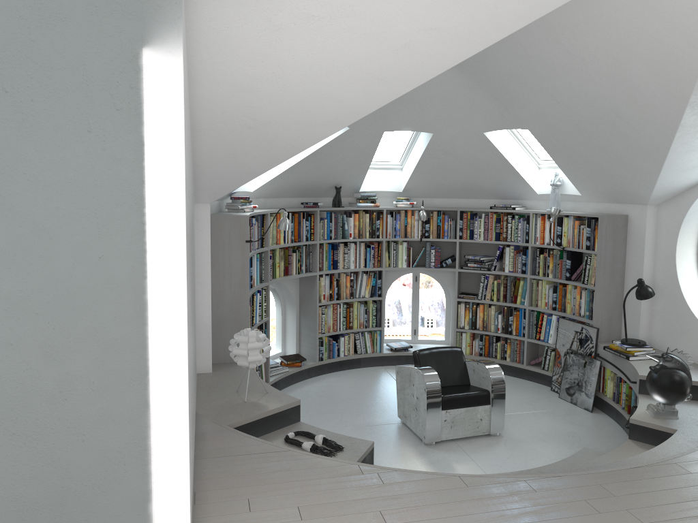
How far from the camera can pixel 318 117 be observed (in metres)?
3.88

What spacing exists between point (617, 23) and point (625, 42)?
18 cm

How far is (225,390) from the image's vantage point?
15.8ft

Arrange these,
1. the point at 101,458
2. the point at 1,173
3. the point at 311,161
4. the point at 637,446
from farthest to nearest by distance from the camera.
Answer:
the point at 311,161, the point at 637,446, the point at 101,458, the point at 1,173

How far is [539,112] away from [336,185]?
2.69 metres

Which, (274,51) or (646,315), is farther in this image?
(646,315)

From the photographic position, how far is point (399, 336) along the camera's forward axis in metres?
33.7

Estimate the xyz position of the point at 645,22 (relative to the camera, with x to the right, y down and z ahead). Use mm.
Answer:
(1767, -1321, 3605)

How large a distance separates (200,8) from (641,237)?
5146mm

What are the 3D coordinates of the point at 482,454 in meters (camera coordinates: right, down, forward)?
(1.17, 1.85, 5.30)

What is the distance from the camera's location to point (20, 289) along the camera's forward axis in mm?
2447

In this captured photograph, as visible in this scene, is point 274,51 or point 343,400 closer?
point 274,51

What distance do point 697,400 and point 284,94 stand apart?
4.38 m

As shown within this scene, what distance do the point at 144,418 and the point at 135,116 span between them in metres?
1.29

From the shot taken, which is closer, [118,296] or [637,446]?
[118,296]

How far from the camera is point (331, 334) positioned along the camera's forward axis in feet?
24.5

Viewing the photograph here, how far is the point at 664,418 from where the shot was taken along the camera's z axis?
4.80 metres

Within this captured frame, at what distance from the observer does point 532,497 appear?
3.23 metres

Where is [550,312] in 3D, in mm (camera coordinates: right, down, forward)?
(2342, 809, 7025)

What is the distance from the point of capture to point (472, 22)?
3.08 metres

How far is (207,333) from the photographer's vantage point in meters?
5.24

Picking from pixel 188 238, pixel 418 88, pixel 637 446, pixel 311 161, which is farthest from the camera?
pixel 311 161

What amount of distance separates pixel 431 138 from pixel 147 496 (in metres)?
5.11
